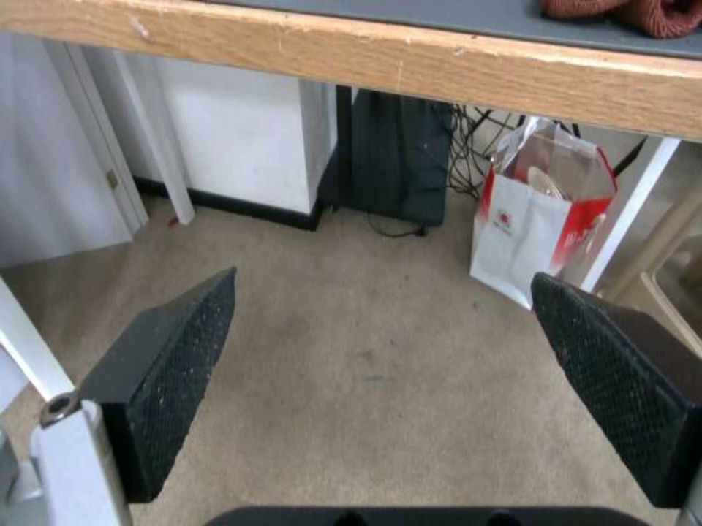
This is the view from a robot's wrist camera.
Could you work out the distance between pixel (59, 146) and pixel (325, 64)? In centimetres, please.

About 110.9 centimetres, straight-line.

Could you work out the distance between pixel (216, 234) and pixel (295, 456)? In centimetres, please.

About 66.0 centimetres, straight-line.

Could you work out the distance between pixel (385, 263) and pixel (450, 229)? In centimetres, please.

About 24.8 centimetres, straight-line.

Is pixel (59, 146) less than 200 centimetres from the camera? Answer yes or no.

yes

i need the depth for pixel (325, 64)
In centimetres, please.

Depth: 24.4 centimetres.

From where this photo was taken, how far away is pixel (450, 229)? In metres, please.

Roughly 1.202 metres.

